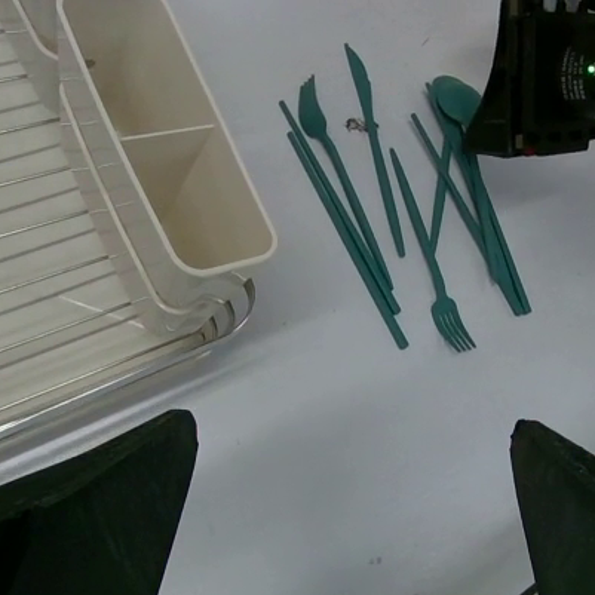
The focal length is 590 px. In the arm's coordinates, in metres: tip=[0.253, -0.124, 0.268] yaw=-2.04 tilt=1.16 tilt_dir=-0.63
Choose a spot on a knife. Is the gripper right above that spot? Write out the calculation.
Knife: at (359, 73)
Spot straight below the gripper: (230, 475)
Error right in the image ≈ 0.081 m
Error up in the image ≈ 0.329 m
Image right, in the arm's axes = (cos(yaw), sin(yaw)) = (cos(-2.04), sin(-2.04)) = (-0.452, -0.892)
Image up, in the arm's axes = (-sin(yaw), cos(yaw)) = (0.892, -0.452)
Move = error right * image right + error up * image up = 0.081 * (-0.452, -0.892) + 0.329 * (0.892, -0.452) = (0.257, -0.221) m
Goal = tip + move = (0.253, -0.124) + (0.257, -0.221) = (0.510, -0.345) m
Distance to move = sqrt(0.257^2 + (-0.221)^2) = 0.339 m
Lined up (within 0.02 m)? 0.339 >= 0.02, so no
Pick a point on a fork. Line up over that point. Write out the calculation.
Fork: at (444, 310)
Spot straight below the gripper: (230, 475)
Error right in the image ≈ 0.158 m
Error up in the image ≈ 0.133 m
Image right, in the arm's axes = (cos(yaw), sin(yaw)) = (cos(-2.04), sin(-2.04)) = (-0.452, -0.892)
Image up, in the arm's axes = (-sin(yaw), cos(yaw)) = (0.892, -0.452)
Move = error right * image right + error up * image up = 0.158 * (-0.452, -0.892) + 0.133 * (0.892, -0.452) = (0.047, -0.201) m
Goal = tip + move = (0.253, -0.124) + (0.047, -0.201) = (0.300, -0.325) m
Distance to move = sqrt(0.047^2 + (-0.201)^2) = 0.206 m
Lined up already (within 0.02 m)? 0.206 >= 0.02, so no
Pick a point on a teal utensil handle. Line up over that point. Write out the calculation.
Teal utensil handle: at (322, 192)
Spot straight below the gripper: (230, 475)
Error right in the image ≈ 0.054 m
Error up in the image ≈ 0.215 m
Image right, in the arm's axes = (cos(yaw), sin(yaw)) = (cos(-2.04), sin(-2.04)) = (-0.452, -0.892)
Image up, in the arm's axes = (-sin(yaw), cos(yaw)) = (0.892, -0.452)
Move = error right * image right + error up * image up = 0.054 * (-0.452, -0.892) + 0.215 * (0.892, -0.452) = (0.167, -0.145) m
Goal = tip + move = (0.253, -0.124) + (0.167, -0.145) = (0.420, -0.269) m
Distance to move = sqrt(0.167^2 + (-0.145)^2) = 0.221 m
Lined up already (within 0.02 m)? 0.221 >= 0.02, so no
